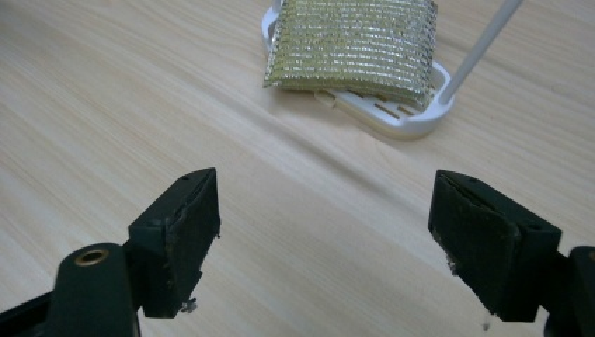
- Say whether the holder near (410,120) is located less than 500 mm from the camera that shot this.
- Yep.
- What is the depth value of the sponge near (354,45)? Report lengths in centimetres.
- Maybe 22.1 cm.
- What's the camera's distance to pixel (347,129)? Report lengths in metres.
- Roughly 0.241 m.
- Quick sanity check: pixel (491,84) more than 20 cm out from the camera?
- Yep.
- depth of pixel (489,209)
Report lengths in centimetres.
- Estimated at 7.1 cm.
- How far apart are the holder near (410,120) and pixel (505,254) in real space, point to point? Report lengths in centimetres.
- Estimated: 16.5 cm.
